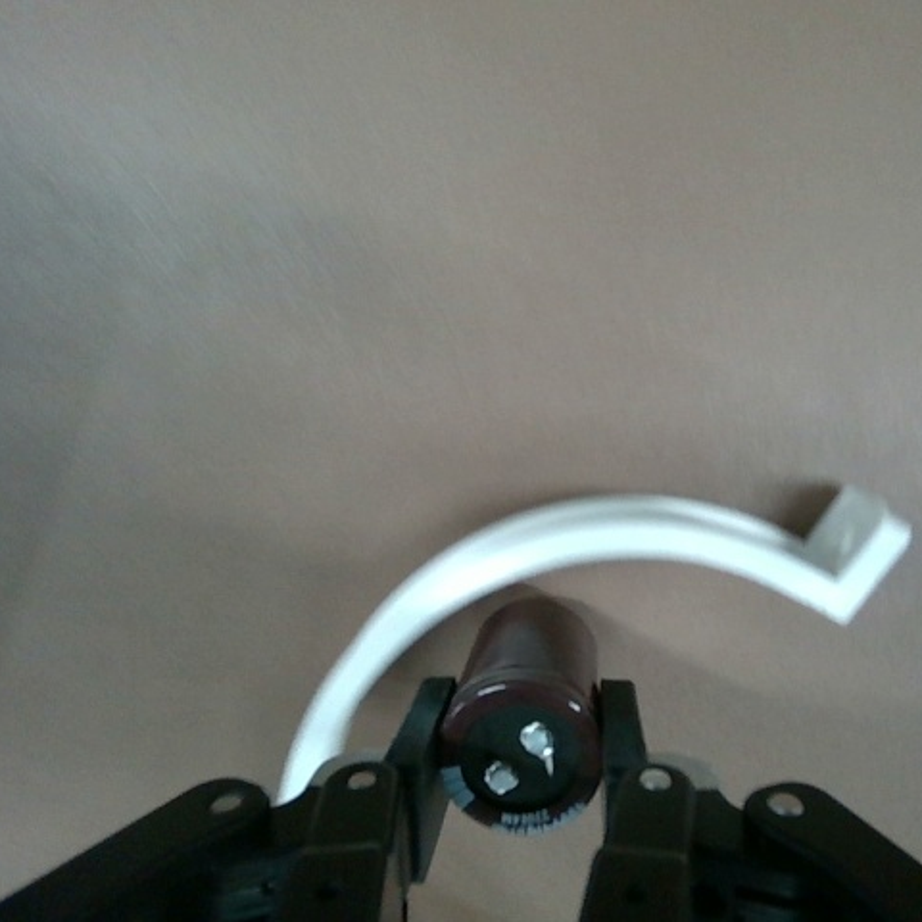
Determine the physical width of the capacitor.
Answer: about 3 centimetres
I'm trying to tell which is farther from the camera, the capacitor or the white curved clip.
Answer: the white curved clip
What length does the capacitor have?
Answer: about 5 centimetres
